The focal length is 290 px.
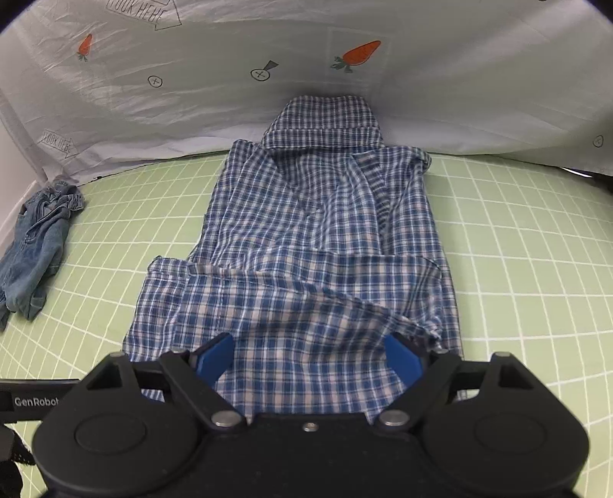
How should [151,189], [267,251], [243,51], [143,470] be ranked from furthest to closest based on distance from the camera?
[151,189] → [243,51] → [267,251] → [143,470]

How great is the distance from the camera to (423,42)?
0.25m

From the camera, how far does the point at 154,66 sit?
0.32 metres

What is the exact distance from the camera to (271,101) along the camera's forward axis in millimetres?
376

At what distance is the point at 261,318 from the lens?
0.18 m

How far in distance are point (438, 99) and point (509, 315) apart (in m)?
0.29

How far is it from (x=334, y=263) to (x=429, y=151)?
0.28 m

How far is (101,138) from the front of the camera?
0.45m

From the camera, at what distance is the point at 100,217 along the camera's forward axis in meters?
0.39

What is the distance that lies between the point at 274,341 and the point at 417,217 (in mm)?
164

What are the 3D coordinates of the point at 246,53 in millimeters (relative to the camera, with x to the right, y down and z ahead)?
(-89, -284, 298)

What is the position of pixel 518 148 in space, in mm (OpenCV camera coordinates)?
(312, -177, 323)

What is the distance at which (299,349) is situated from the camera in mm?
186

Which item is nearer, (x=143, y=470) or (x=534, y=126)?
(x=143, y=470)

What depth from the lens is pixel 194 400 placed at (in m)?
0.06

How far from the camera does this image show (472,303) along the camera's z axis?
22.8 cm

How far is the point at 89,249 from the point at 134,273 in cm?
14.5

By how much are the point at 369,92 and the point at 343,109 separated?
0.05m

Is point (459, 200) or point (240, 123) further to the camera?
point (240, 123)

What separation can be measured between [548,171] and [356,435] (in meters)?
0.52

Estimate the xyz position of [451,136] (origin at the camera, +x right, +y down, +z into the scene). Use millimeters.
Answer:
(203, -188, 352)

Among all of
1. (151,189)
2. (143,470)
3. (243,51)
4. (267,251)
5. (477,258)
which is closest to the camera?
(143,470)

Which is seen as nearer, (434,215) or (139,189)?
(434,215)
